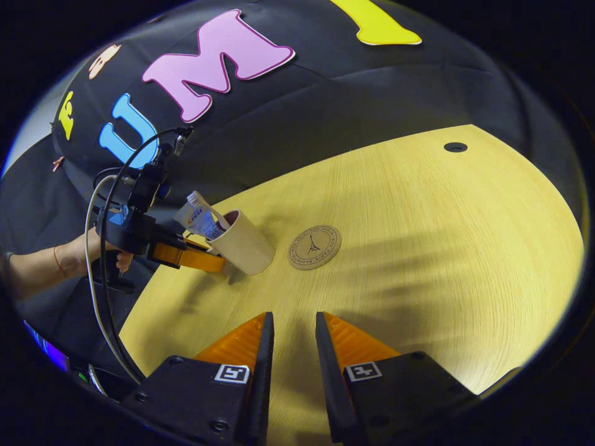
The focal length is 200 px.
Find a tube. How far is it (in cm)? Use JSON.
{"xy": [196, 217], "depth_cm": 27.6}
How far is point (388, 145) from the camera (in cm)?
40.1
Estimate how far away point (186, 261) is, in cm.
27.3
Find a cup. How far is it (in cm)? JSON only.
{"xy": [249, 251], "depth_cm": 30.3}
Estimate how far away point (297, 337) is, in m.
0.195
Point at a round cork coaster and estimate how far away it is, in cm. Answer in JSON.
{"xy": [314, 246], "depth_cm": 29.9}
